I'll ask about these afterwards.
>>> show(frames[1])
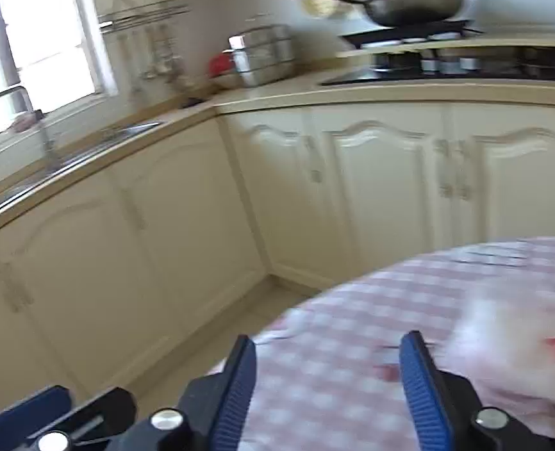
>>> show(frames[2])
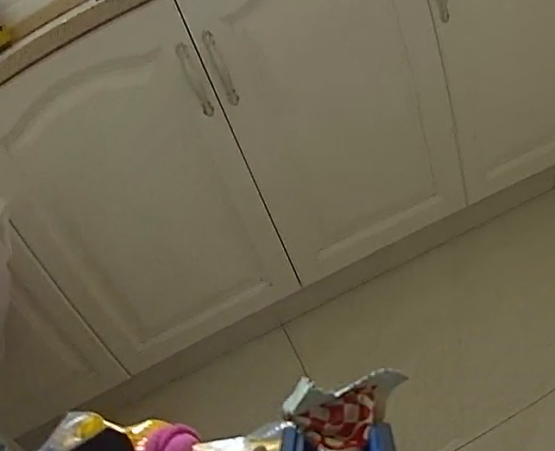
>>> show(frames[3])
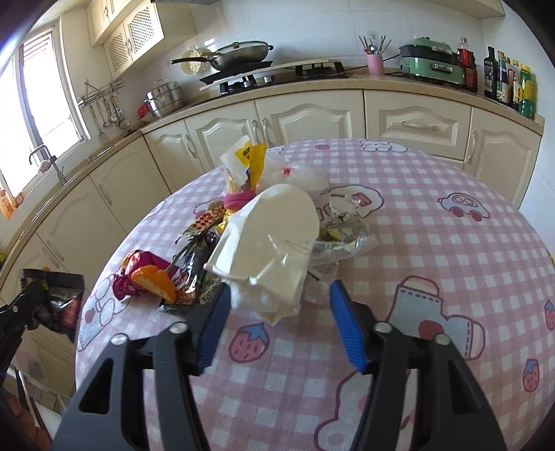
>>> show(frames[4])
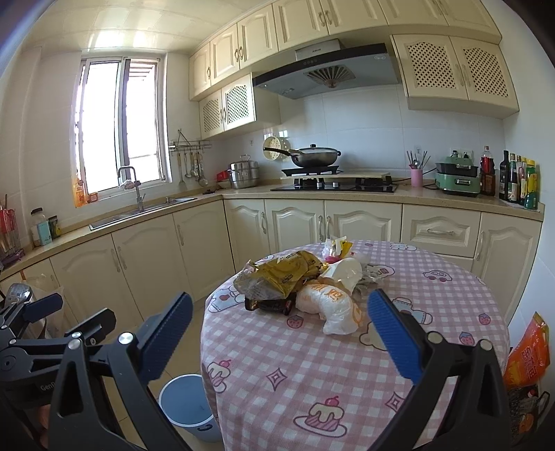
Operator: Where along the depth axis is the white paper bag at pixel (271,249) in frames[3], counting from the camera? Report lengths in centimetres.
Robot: approximately 12.5 cm
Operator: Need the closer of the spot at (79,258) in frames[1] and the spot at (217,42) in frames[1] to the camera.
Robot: the spot at (79,258) in frames[1]
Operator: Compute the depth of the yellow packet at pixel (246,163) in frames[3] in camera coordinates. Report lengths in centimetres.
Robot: approximately 17.5 cm
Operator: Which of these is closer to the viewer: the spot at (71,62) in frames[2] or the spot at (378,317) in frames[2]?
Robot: the spot at (71,62) in frames[2]
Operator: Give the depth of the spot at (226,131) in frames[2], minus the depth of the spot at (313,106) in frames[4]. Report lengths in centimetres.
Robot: -55.1 cm
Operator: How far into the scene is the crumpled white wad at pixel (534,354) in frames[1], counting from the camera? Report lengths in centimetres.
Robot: approximately 17.7 cm
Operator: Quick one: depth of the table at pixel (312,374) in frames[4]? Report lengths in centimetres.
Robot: approximately 20.9 cm
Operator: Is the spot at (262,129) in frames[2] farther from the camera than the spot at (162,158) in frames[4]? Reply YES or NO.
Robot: NO
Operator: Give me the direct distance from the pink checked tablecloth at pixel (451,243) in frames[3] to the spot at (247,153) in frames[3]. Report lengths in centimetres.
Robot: approximately 19.7 cm
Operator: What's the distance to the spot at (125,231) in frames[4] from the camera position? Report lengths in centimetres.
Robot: approximately 96.0 cm
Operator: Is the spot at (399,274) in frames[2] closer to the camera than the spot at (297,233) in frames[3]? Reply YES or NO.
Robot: NO
